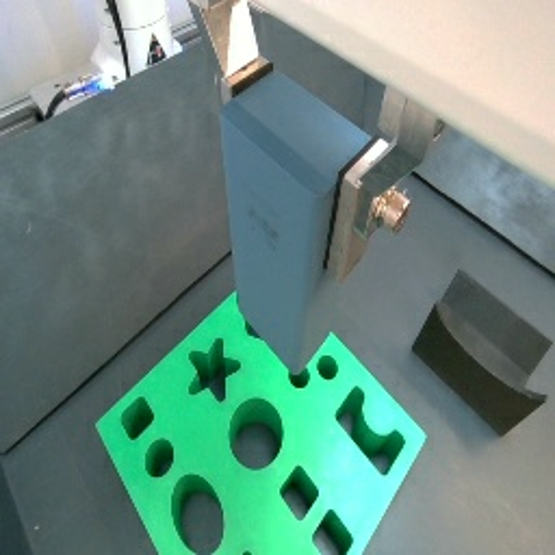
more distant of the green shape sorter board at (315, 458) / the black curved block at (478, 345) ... The black curved block
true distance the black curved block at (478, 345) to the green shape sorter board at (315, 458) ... 9.8 in
